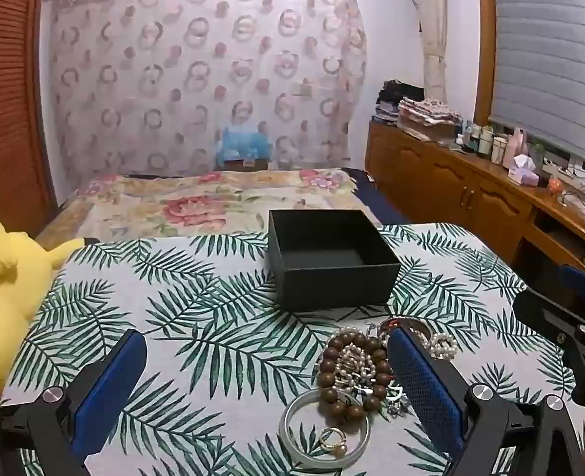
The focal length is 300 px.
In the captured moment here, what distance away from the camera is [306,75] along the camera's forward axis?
1.940 meters

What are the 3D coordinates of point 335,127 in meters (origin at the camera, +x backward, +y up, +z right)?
(-2.158, 0.831, 0.333)

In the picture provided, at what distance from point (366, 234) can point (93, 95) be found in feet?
7.006

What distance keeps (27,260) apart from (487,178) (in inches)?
68.70

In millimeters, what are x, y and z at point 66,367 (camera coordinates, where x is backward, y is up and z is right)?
(-205, -123, -212)

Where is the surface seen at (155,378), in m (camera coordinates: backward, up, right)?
(-0.222, -0.122, -0.118)

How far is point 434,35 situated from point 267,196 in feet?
5.812

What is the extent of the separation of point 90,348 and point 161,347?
0.076 metres

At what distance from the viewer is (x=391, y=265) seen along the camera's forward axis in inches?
11.92

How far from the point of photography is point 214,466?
16.3 centimetres

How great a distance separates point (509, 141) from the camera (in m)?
1.262

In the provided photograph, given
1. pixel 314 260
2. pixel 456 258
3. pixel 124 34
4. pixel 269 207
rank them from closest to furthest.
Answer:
pixel 314 260
pixel 456 258
pixel 269 207
pixel 124 34

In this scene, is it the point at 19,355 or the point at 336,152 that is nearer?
the point at 19,355

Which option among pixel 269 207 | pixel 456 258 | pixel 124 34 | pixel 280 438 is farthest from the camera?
pixel 124 34

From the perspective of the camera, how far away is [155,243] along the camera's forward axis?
39.9cm

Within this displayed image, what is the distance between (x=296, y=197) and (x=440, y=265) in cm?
95.8

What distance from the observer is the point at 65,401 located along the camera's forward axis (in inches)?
2.06

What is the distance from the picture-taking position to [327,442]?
190mm

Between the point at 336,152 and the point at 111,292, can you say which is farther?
the point at 336,152

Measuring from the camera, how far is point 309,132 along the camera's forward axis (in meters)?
2.145

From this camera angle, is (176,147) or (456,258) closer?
(456,258)

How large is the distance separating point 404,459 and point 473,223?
1.460 metres

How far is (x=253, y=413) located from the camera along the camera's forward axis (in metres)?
0.209
